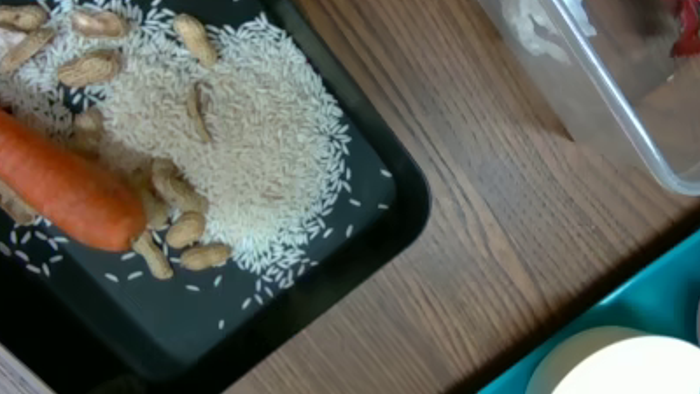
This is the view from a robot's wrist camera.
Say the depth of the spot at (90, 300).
The spot at (90, 300) sits about 297 mm away.
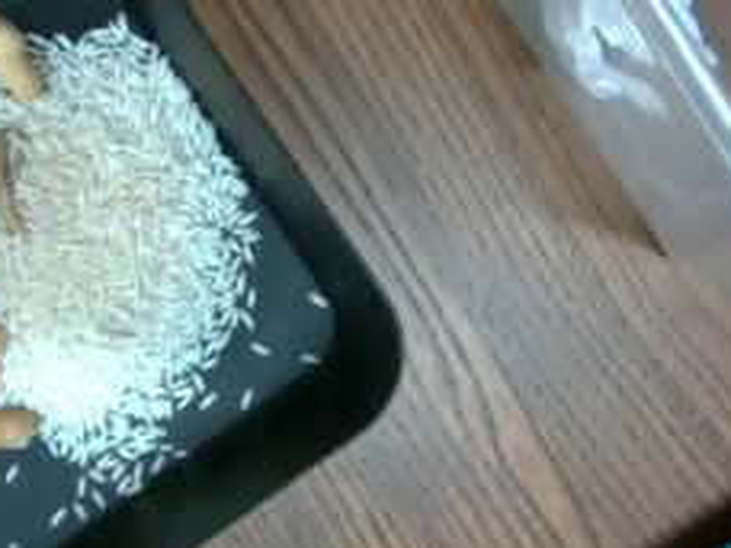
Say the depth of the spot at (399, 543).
The spot at (399, 543) sits about 322 mm away.
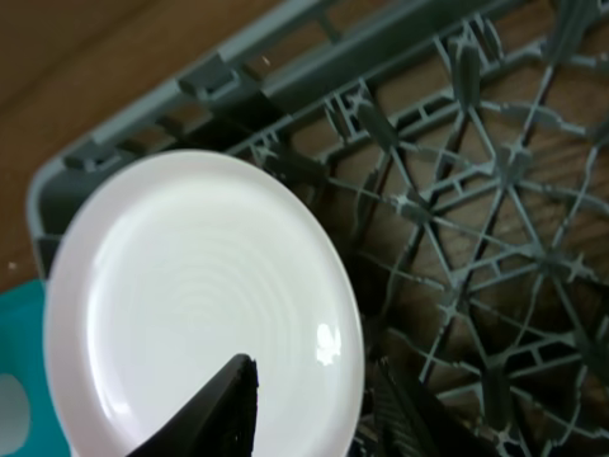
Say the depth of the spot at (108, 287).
The spot at (108, 287) sits about 246 mm away.
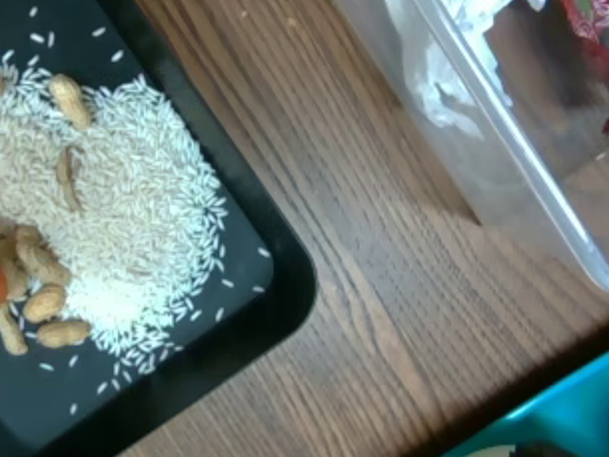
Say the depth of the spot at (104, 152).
The spot at (104, 152) sits about 278 mm away.
